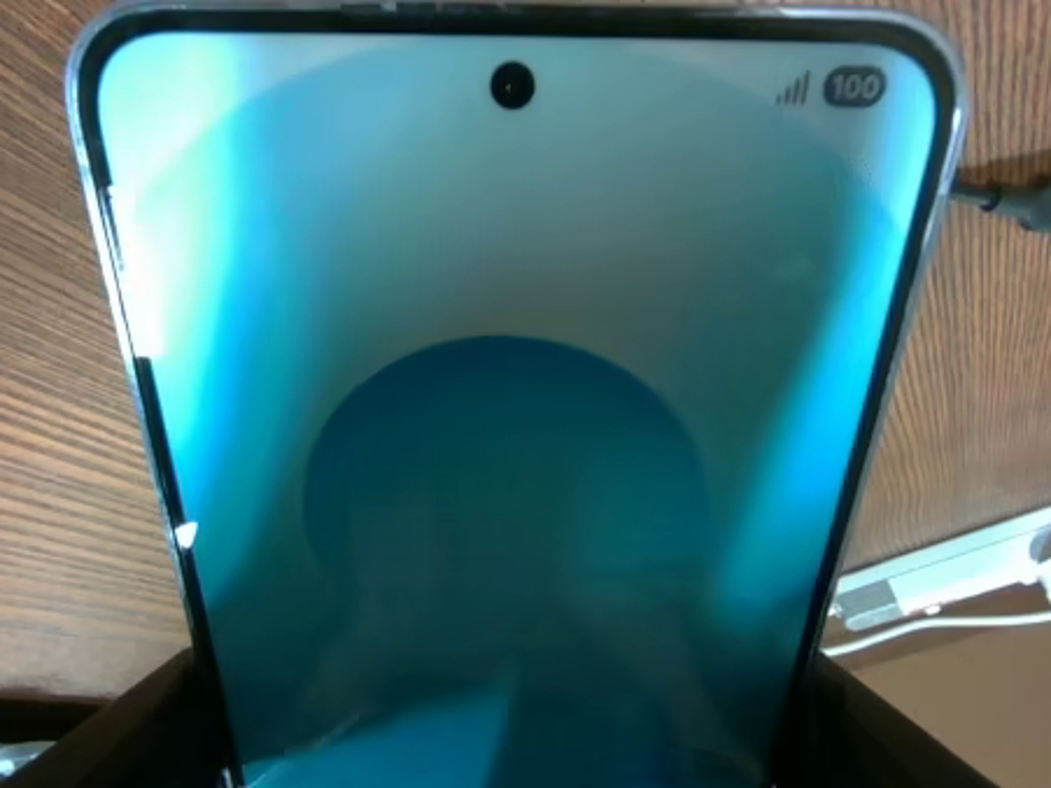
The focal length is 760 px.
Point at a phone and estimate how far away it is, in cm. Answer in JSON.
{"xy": [516, 241], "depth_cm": 6.4}
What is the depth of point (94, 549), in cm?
22.9
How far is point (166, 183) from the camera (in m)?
0.062
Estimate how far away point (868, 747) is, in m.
0.073
